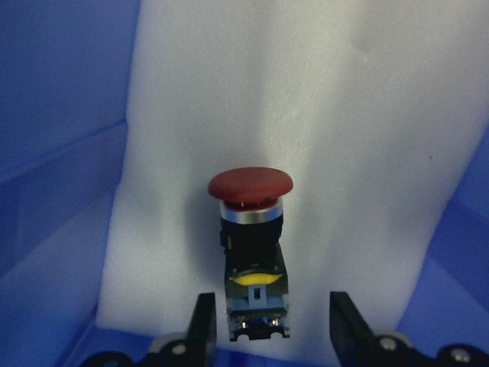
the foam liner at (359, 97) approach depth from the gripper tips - 0.9 in
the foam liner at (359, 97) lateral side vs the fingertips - right
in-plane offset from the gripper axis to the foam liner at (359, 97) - right: 1.7 in, up: 3.8 in
